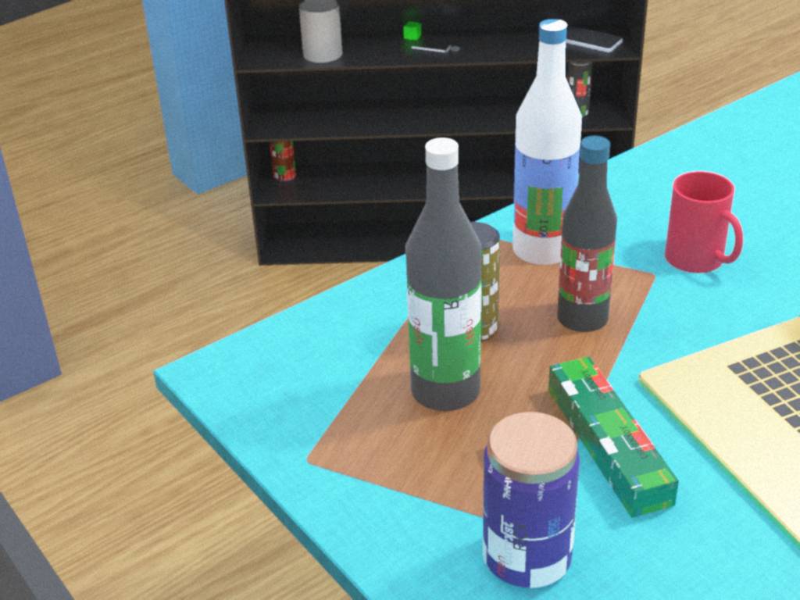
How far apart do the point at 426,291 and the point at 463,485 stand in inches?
7.75

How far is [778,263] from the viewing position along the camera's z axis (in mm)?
1456

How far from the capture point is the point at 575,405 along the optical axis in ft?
3.97

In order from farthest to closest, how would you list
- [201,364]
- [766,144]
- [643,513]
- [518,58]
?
1. [518,58]
2. [766,144]
3. [201,364]
4. [643,513]

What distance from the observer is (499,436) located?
39.90 inches

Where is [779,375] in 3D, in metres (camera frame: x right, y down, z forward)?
(0.408, 0.081, 1.269)

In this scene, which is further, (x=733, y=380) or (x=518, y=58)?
(x=518, y=58)

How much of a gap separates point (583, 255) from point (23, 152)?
94.33 inches

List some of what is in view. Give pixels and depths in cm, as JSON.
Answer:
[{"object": "box", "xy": [612, 437], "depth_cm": 116.7}, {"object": "jar", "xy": [530, 499], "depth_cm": 99.2}]

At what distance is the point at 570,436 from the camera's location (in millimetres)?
1010

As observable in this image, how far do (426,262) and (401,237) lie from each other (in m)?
1.74

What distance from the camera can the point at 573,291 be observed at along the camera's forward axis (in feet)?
4.37

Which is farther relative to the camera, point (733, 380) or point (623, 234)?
point (623, 234)

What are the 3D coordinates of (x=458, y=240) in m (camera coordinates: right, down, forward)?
(0.057, -0.058, 1.146)

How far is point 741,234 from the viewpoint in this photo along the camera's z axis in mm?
1383

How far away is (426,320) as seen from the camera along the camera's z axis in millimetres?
1193

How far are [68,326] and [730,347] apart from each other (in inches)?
68.74

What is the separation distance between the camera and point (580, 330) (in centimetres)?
135.9
